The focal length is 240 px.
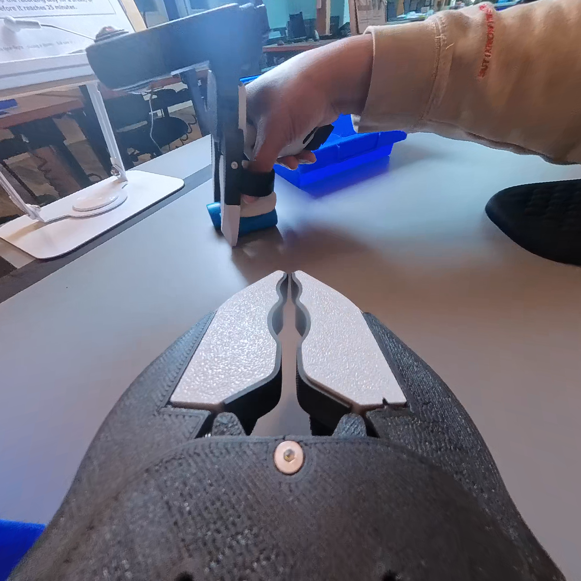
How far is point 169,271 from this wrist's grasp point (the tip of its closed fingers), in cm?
17.2

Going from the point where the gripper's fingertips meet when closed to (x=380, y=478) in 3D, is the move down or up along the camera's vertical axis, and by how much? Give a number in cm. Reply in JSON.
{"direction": "down", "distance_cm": 4.5}

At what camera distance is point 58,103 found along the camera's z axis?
3.646 ft

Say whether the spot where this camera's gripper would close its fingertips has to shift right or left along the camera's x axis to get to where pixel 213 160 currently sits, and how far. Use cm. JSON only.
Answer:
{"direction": "left", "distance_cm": 8.3}

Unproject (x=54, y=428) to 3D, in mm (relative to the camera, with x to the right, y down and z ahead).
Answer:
(-155, 91, 159)

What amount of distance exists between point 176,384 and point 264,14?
0.26m

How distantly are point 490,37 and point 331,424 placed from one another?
0.942 feet

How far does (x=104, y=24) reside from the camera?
288 millimetres

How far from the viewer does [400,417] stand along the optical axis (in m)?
0.06

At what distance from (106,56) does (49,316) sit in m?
0.22

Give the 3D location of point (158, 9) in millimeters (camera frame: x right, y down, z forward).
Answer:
(-1962, -4188, 3629)

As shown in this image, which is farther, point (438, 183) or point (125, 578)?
point (438, 183)

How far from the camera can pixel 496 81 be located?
191 mm

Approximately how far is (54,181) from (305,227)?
1637mm

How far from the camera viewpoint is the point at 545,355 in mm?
166

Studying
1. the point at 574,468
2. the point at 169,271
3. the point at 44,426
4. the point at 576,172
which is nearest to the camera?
the point at 574,468

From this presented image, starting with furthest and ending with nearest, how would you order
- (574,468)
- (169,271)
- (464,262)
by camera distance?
(169,271)
(464,262)
(574,468)

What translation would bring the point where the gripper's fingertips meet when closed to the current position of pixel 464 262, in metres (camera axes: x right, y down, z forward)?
(0.165, -0.017, 0.087)

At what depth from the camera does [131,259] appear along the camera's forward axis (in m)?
0.28

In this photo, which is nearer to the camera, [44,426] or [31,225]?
[44,426]

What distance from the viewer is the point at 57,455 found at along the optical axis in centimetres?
14.9

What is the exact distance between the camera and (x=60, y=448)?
0.496ft

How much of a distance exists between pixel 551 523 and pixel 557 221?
24.7 cm

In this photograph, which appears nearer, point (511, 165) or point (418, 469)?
point (418, 469)

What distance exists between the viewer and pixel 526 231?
23.4 cm

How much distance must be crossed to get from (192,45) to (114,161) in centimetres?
32.0

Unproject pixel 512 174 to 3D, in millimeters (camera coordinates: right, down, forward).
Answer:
(310, -162, 340)
